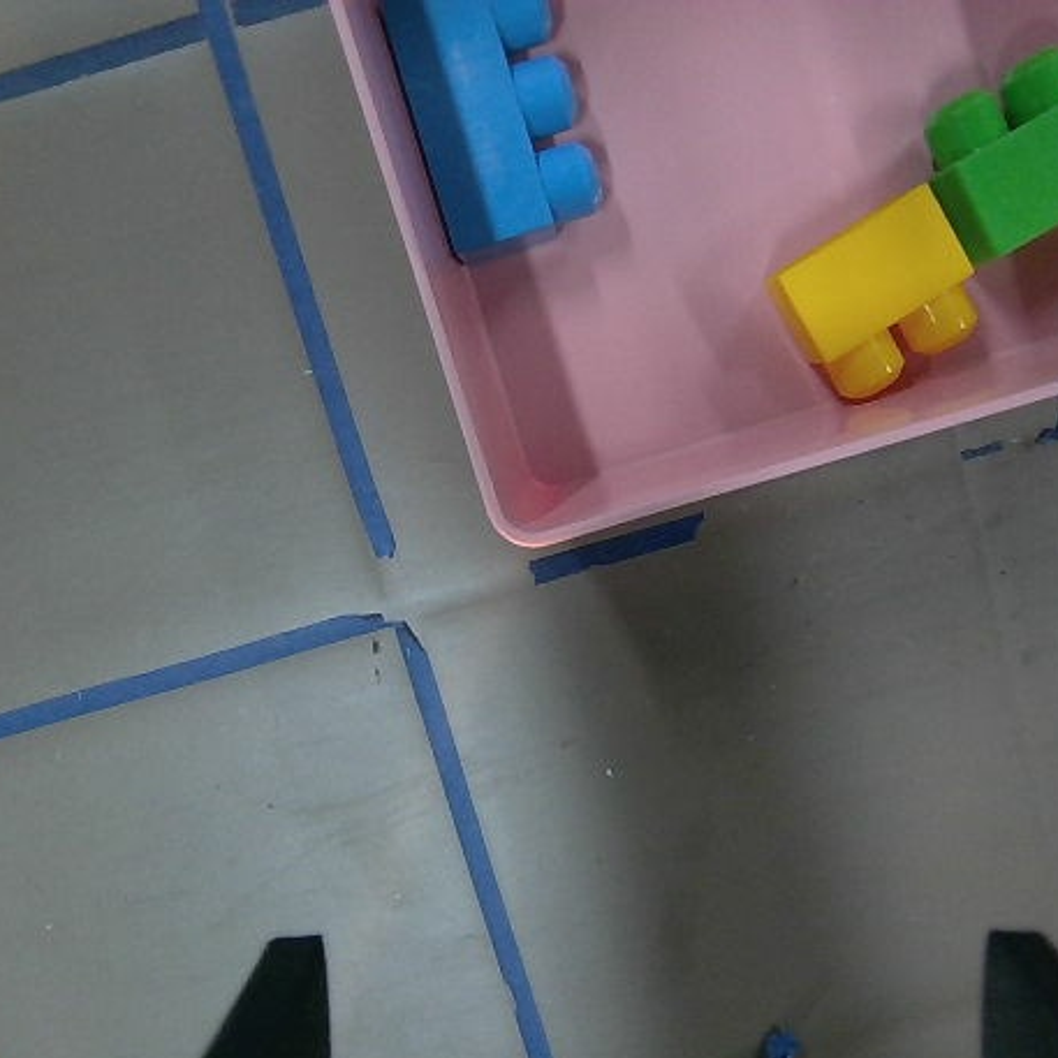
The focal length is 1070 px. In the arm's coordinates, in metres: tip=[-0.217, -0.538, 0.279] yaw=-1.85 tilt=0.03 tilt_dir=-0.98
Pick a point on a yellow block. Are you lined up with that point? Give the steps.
Yellow block: pixel (892, 260)
Spot straight below the gripper: (601, 634)
Error right in the image ~ 0.108 m
Error up in the image ~ 0.142 m
Image right, in the arm's axes = (cos(yaw), sin(yaw)) = (cos(-1.85), sin(-1.85)) = (-0.276, -0.961)
Image up, in the arm's axes = (-sin(yaw), cos(yaw)) = (0.961, -0.276)
Move = error right * image right + error up * image up = 0.108 * (-0.276, -0.961) + 0.142 * (0.961, -0.276) = (0.107, -0.143) m
Target = tip + move = (-0.217, -0.538) + (0.107, -0.143) = (-0.110, -0.681) m
Length of the move = sqrt(0.107**2 + (-0.143)**2) = 0.179 m
Lined up (within 0.02 m)? 0.179 >= 0.02, so no
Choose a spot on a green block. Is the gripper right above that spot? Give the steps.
Green block: pixel (1026, 163)
Spot straight below the gripper: (601, 634)
Error right in the image ~ 0.156 m
Error up in the image ~ 0.176 m
Image right, in the arm's axes = (cos(yaw), sin(yaw)) = (cos(-1.85), sin(-1.85)) = (-0.276, -0.961)
Image up, in the arm's axes = (-sin(yaw), cos(yaw)) = (0.961, -0.276)
Move = error right * image right + error up * image up = 0.156 * (-0.276, -0.961) + 0.176 * (0.961, -0.276) = (0.126, -0.198) m
Target = tip + move = (-0.217, -0.538) + (0.126, -0.198) = (-0.091, -0.736) m
Length of the move = sqrt(0.126**2 + (-0.198)**2) = 0.235 m
Lined up (within 0.02 m)? 0.235 >= 0.02, so no
